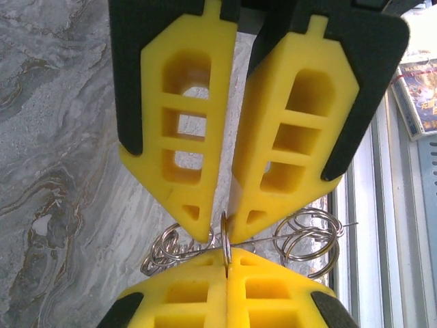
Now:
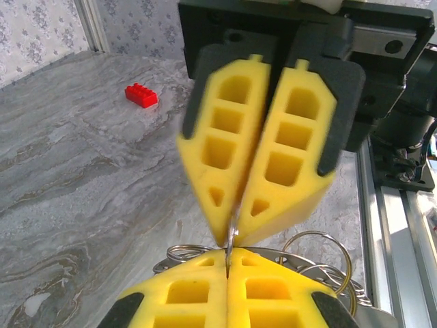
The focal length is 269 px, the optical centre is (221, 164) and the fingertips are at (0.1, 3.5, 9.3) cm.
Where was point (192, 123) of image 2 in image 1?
[137, 134]
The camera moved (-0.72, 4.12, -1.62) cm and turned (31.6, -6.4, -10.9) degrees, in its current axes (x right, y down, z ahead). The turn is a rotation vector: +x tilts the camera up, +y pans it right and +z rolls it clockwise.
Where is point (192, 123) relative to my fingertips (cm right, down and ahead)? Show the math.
Same point in image 1: (137, 134)
Lens distortion: small
Without the rotation = (137, 134) rotated by (-31.6, 6.4, 10.9) degrees = (157, 274)
Disparity in y = 274 − 123 = 151 px
Pixels from centre = 274 − 164 = 110 px
Depth = (focal length × move down − pixels from centre × move ahead) / disparity = (269 × 4.12 − 110 × (-1.62)) / 151 = (1108.28 − (-178.2)) / 151 = 1286.48 / 151 = 8.5 cm
Right of the camera = (x − centre x) × depth / focal length = (192 − 221) × 8.5 / 269 = -0.9 cm
Down from the camera = (y − centre y) × depth / focal length = (123 − 164) × 8.5 / 269 = -1.3 cm
From the fingertips = (right, down, depth) − fingertips = (-0.9, -1.3, 8.5) − (0.1, 3.5, 9.3) = (-1.0, -4.8, -0.8) cm
Is that point where the fingertips would close? no
